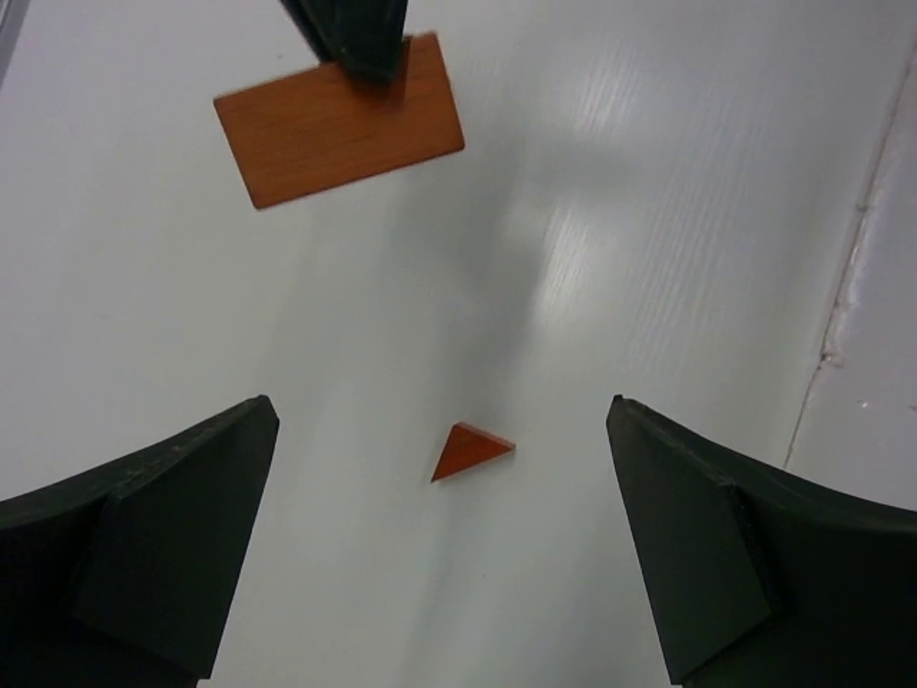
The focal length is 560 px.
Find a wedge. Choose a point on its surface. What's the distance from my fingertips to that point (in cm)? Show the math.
Where the fingertips would meet: pixel (438, 414), depth ≈ 14.9 cm
Wedge: pixel (470, 450), depth ≈ 36.4 cm
Forward = object depth - fingertip depth = 36.4 - 14.9 = 21.5 cm
Right of the fingertips ≈ 1.1 cm
Down from the fingertips ≈ 5.0 cm
Straight-line distance = sqrt(forward^2 + right^2 + down^2) = sqrt(21.5^2 + 1.1^2 + 5.0^2) = 22.1 cm
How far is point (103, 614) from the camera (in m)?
0.081
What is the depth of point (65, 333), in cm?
46.1
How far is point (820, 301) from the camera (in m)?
0.356
